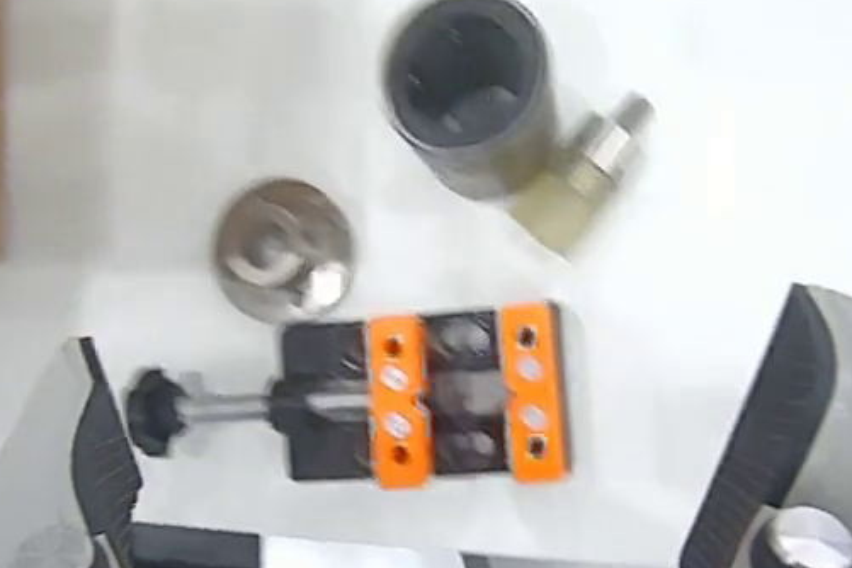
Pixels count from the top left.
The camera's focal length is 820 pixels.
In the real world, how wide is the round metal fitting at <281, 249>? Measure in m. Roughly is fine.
Around 0.06 metres
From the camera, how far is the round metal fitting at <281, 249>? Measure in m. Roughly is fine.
Around 0.31 metres
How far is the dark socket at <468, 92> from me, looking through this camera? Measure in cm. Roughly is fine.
Around 28 centimetres
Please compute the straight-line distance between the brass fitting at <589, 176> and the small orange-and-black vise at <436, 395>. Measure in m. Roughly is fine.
Around 0.09 metres
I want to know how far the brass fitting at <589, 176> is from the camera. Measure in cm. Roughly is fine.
Around 29 centimetres
